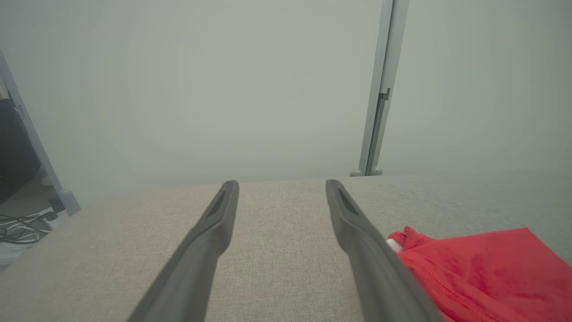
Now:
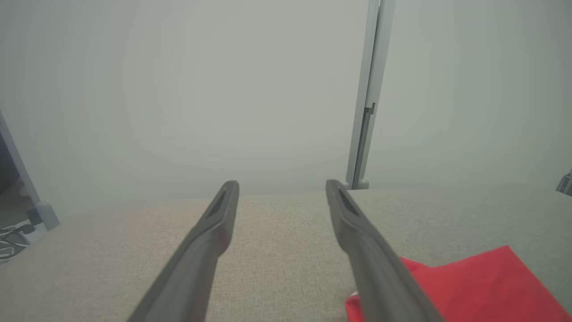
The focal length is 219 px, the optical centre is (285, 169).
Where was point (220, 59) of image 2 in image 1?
[232, 45]
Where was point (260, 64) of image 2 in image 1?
[273, 49]
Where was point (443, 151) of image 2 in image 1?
[460, 138]
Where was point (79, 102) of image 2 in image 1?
[96, 91]
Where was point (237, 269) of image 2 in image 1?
[256, 249]
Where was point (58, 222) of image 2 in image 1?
[79, 208]
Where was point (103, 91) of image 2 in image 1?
[119, 80]
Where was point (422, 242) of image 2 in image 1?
[440, 225]
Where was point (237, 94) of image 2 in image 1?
[249, 80]
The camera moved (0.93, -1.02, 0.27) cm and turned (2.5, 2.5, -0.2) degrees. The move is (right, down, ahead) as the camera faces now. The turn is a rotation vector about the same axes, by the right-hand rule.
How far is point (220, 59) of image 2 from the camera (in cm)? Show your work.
Same point in image 1: (232, 45)
Lens distortion: small
Without the rotation = (232, 45) rotated by (-2.5, -2.5, 0.2) degrees = (224, 56)
Disparity in x = 224 - 220 = 4 px, too small to triangulate
Depth by eye: about 56.7 cm
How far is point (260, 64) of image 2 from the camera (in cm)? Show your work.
Same point in image 1: (273, 49)
Lens distortion: small
Without the rotation = (273, 49) rotated by (-2.5, -2.5, 0.2) degrees = (264, 61)
Disparity in x = 264 - 260 = 4 px, too small to triangulate
Depth by eye: about 58.6 cm
